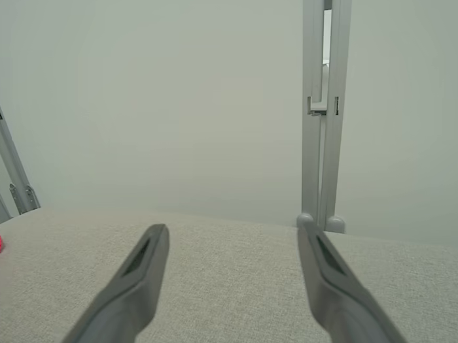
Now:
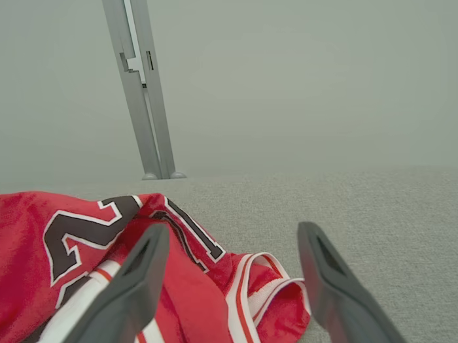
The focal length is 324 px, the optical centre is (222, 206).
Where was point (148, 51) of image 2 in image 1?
[336, 97]
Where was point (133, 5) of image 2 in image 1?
[332, 53]
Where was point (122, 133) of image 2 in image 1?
[287, 172]
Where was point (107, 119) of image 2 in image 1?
[277, 158]
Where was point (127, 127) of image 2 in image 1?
[294, 167]
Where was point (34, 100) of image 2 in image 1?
[214, 132]
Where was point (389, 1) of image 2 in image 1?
out of view
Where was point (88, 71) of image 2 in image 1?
[270, 111]
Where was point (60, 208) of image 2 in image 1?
hidden
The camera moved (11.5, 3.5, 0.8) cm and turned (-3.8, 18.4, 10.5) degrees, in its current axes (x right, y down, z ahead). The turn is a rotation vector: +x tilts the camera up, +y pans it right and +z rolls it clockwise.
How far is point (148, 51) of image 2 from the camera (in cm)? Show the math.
Match in image 1: (336, 97)
Lens distortion: small
Without the rotation = (336, 97) rotated by (3.8, -18.4, -10.5) degrees = (207, 69)
Shift in x = 207 - 148 = 59 px
Pixels from centre = 207 - 222 = -15 px
Depth = (focal length · move right - pixels from centre · move ahead) / shift = (324 · 11.5 - (-15) · 0.8) / 59 = (3726 - (-12)) / 59 = 3738 / 59 = 63.4 cm
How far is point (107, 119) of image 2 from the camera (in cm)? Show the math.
Match in image 1: (277, 158)
Lens distortion: small
Without the rotation = (277, 158) rotated by (3.8, -18.4, -10.5) degrees = (161, 136)
Shift in x = 161 - 107 = 54 px
Pixels from centre = 161 - 222 = -61 px
Depth = (focal length · move right - pixels from centre · move ahead) / shift = (324 · 11.5 - (-61) · 0.8) / 54 = (3726 - (-48.8)) / 54 = 3774.8 / 54 = 69.9 cm
